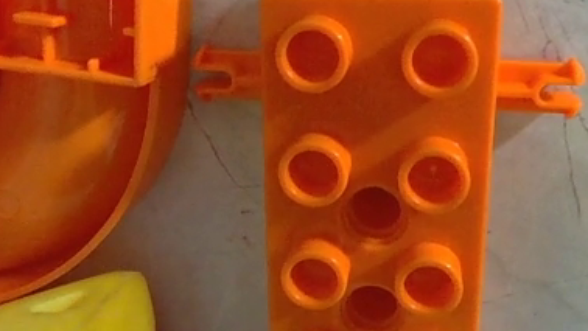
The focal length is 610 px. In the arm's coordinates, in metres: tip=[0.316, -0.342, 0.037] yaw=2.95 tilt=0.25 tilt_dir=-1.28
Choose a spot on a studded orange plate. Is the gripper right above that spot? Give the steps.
Studded orange plate: at (380, 167)
Where the gripper would land: (372, 306)
Gap right in the image ≈ 0.002 m
Gap up in the image ≈ 0.024 m
Image right, in the arm's axes = (cos(yaw), sin(yaw)) = (cos(2.95), sin(2.95)) = (-0.982, 0.190)
Image up, in the arm's axes = (-sin(yaw), cos(yaw)) = (-0.190, -0.982)
Move = gap right * image right + gap up * image up = 0.002 * (-0.982, 0.190) + 0.024 * (-0.190, -0.982) = (-0.007, -0.023) m
New position = tip + move = (0.316, -0.342) + (-0.007, -0.023) = (0.309, -0.365) m
Length of the move = sqrt((-0.007)^2 + (-0.023)^2) = 0.024 m
Lined up (within 0.02 m)? 0.024 >= 0.02, so no
